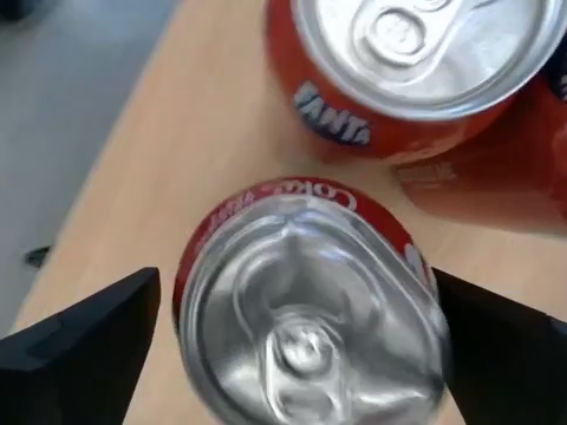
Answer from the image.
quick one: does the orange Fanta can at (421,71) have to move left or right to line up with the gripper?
left
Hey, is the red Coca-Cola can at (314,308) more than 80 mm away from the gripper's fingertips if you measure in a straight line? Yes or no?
no
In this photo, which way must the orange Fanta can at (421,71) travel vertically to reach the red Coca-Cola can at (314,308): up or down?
down
